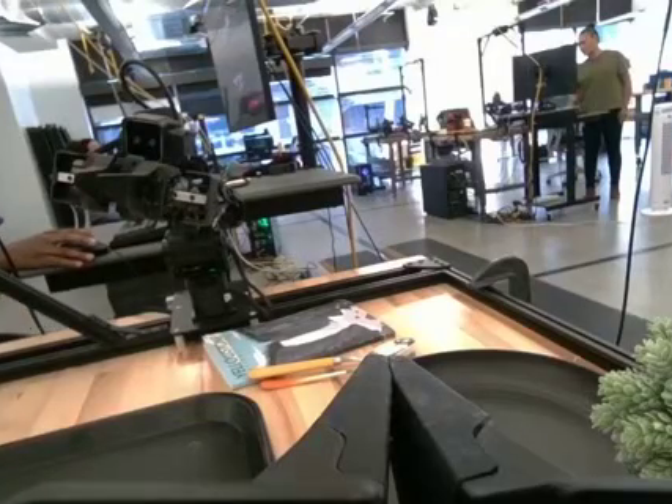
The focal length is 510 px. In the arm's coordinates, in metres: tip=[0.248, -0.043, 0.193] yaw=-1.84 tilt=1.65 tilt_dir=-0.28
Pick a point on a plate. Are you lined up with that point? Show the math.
Plate: pixel (510, 394)
Where the gripper would land if lowered straight down: below the image
Error right in the image ≈ 0.122 m
Error up in the image ≈ 0.329 m
Image right, in the arm's axes = (cos(yaw), sin(yaw)) = (cos(-1.84), sin(-1.84)) = (-0.266, -0.964)
Image up, in the arm's axes = (-sin(yaw), cos(yaw)) = (0.964, -0.266)
Move = error right · image right + error up · image up = 0.122 · (-0.266, -0.964) + 0.329 · (0.964, -0.266) = (0.285, -0.205) m
New position = tip + move = (0.248, -0.043) + (0.285, -0.205) = (0.533, -0.248) m
Length of the move = √(0.285² + (-0.205)²) = 0.351 m
Lined up (within 0.02 m)? 0.351 ≥ 0.02, so no
